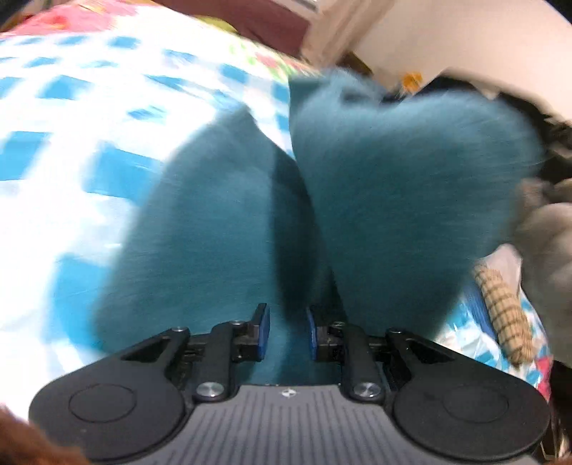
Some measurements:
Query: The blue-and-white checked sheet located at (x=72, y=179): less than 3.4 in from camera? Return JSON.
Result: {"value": false}
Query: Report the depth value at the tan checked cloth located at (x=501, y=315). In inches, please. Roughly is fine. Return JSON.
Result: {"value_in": 14}
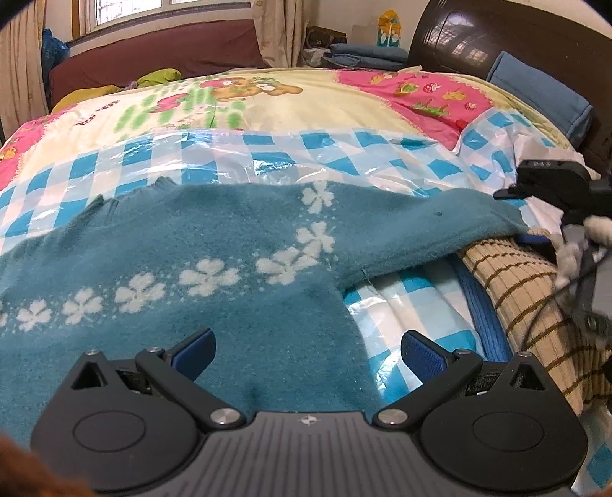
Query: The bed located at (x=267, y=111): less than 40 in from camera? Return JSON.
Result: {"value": true}
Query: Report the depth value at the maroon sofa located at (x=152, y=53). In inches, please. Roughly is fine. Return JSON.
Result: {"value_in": 51}
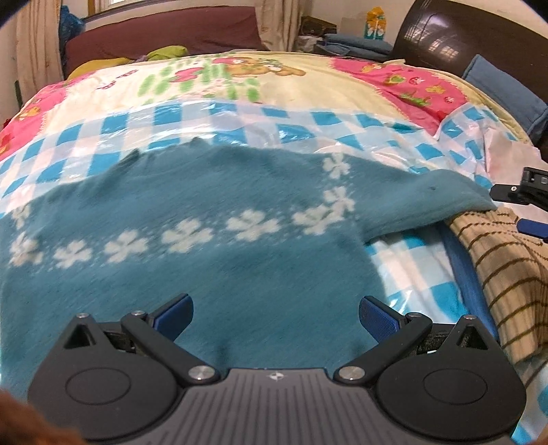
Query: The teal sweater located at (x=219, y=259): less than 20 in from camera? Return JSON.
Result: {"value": true}
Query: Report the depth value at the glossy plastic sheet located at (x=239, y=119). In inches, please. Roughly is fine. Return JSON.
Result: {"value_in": 17}
